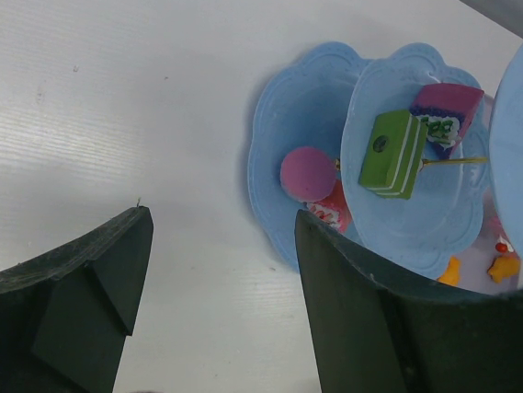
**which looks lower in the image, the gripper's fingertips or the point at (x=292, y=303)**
the point at (x=292, y=303)

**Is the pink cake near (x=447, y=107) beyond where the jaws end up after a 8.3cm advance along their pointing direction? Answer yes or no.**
yes

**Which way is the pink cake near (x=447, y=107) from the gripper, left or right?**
right

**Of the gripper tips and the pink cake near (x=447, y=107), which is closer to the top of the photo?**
the pink cake near (x=447, y=107)

